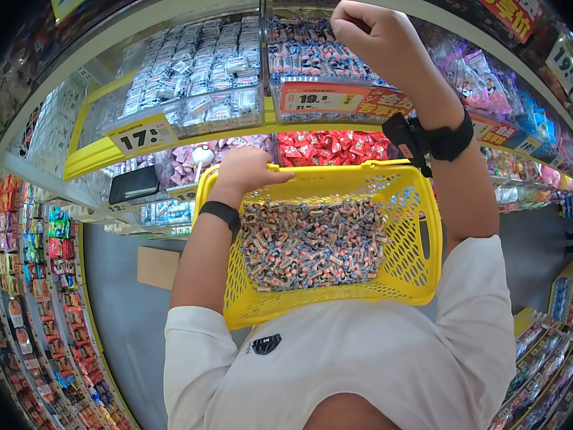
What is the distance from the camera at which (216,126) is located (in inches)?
11.01

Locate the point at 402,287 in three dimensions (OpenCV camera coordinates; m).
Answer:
(0.283, 0.176, 0.463)

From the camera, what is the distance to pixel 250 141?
1.479ft

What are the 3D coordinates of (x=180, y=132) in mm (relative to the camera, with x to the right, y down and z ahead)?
(-155, -121, 277)

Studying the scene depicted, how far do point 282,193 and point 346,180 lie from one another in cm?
14.4

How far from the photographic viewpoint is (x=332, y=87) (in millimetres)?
207

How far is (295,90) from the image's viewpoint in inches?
8.28

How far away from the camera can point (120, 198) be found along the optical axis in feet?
1.729

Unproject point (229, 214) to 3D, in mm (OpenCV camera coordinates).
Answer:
(-89, -1, 335)

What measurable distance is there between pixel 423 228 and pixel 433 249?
0.056 metres

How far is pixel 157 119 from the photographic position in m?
0.213

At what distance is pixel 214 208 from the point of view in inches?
13.02

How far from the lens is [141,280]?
1.290 m

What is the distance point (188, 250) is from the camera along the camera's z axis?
0.954 feet

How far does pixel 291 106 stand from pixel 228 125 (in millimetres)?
96
